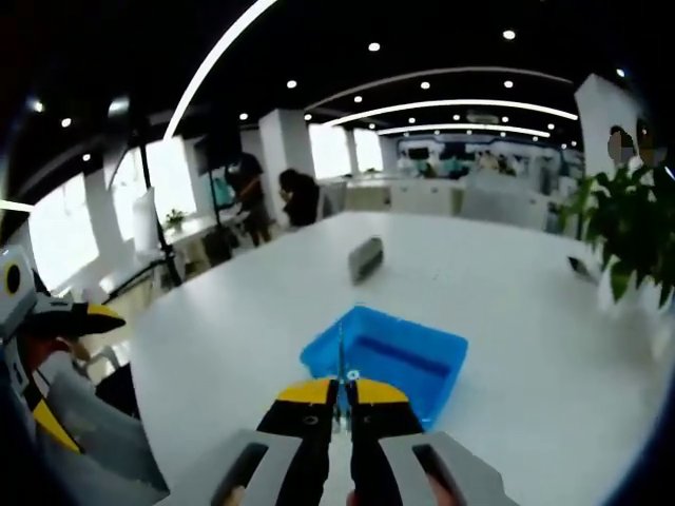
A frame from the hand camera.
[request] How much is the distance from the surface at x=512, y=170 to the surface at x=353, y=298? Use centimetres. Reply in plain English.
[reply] About 562.9 cm.
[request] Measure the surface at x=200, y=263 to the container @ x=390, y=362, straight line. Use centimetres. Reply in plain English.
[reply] roughly 302.1 cm
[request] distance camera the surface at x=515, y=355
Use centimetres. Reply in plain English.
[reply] About 23.4 cm from the camera.
